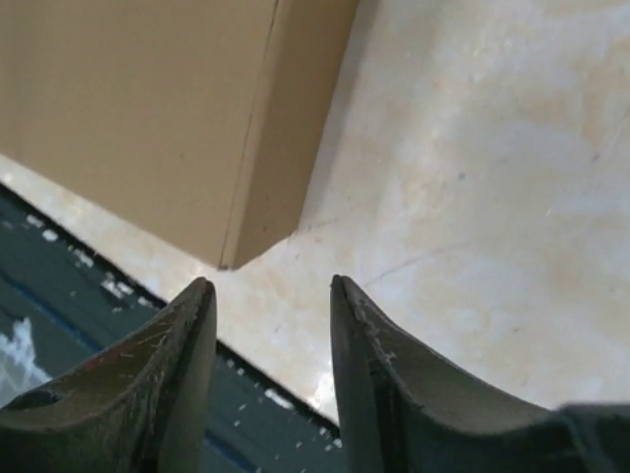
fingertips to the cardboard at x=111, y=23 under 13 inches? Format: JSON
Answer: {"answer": true}
